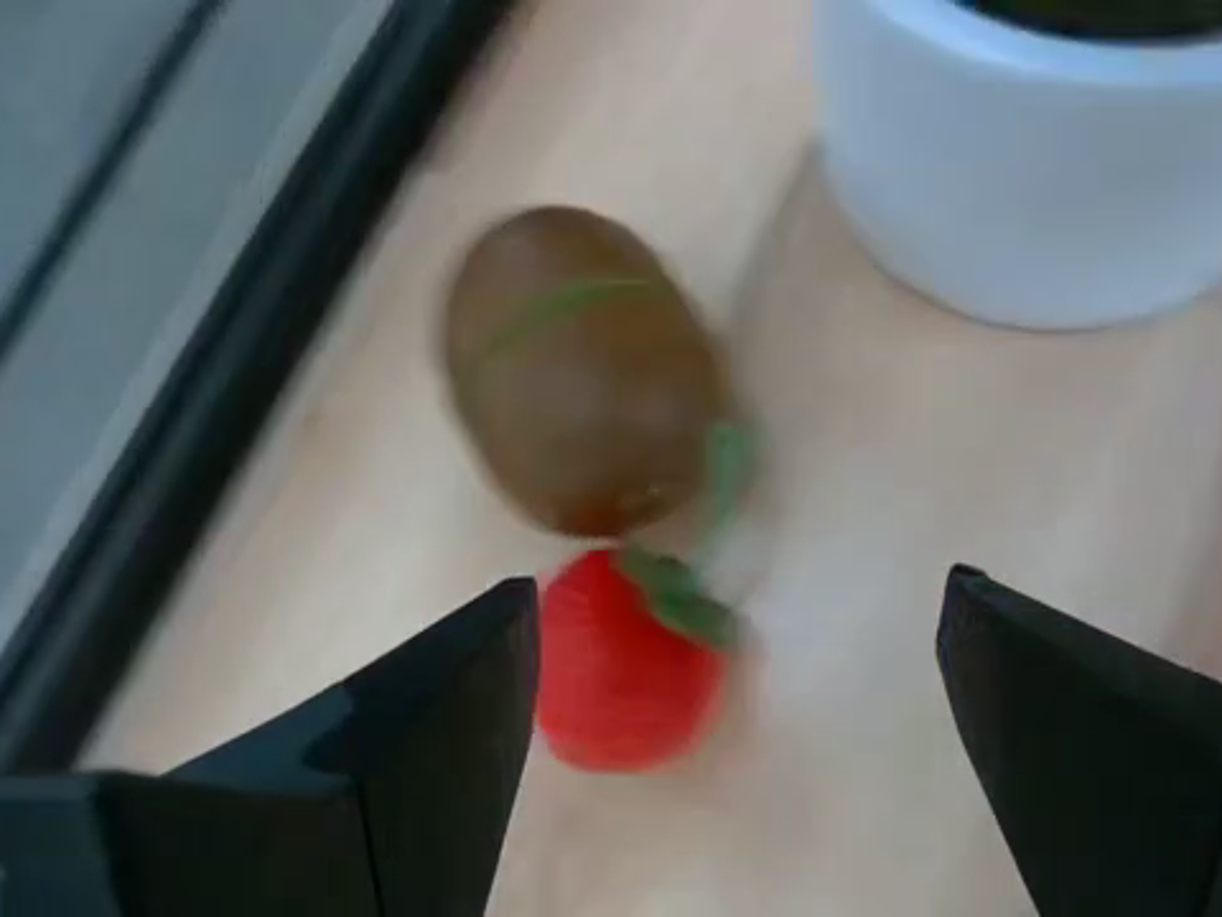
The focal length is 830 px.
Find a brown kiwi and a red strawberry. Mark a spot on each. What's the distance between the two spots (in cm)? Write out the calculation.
Brown kiwi: pixel (584, 360), depth ≈ 14.1 cm
Red strawberry: pixel (635, 627), depth ≈ 14.1 cm
Offset in the image plane ≈ 4.6 cm
Depth offset = 14.1 - 14.1 = 0.0 cm
Distance = √(offset in the image plane² + depth offset²) = √(4.6² + 0.0²) = 4.6 cm
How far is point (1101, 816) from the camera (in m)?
0.072
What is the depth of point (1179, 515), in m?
0.151
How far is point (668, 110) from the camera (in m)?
0.201
